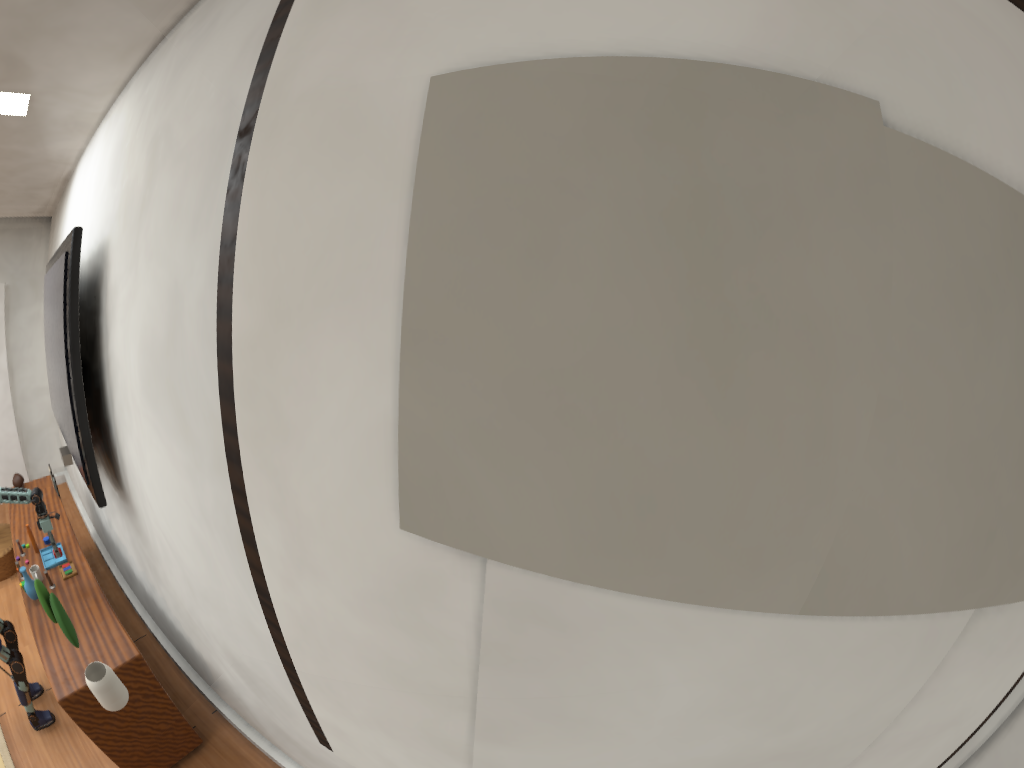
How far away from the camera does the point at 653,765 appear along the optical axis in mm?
276

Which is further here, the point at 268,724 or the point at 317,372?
the point at 268,724

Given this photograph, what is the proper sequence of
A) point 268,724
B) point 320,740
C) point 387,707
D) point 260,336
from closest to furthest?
point 260,336, point 387,707, point 320,740, point 268,724

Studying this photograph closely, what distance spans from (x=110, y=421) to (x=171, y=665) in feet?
5.308

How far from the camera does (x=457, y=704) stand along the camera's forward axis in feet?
1.197

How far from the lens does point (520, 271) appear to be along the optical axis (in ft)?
0.802

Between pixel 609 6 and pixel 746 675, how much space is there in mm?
545

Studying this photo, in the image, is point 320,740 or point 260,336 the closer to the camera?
point 260,336

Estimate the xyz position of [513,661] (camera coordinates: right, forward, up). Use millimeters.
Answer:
(1, 305, -254)

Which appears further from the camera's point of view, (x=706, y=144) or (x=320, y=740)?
(x=320, y=740)

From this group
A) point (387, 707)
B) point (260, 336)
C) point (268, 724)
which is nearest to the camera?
point (260, 336)

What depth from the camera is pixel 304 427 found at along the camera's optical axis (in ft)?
1.181

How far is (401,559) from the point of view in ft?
1.125

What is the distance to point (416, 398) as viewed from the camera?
0.939ft

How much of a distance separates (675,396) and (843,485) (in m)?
0.135

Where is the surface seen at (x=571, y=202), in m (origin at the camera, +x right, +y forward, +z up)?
(0.036, 0.226, 0.111)

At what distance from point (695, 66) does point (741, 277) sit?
0.474 feet

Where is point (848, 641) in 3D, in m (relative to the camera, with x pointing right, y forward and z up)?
(0.277, 0.195, -0.212)

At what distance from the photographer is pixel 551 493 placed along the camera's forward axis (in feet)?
0.857

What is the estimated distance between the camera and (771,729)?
0.225 meters

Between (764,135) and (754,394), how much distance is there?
16.1cm

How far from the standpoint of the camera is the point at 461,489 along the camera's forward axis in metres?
0.286

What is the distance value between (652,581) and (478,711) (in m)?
0.278
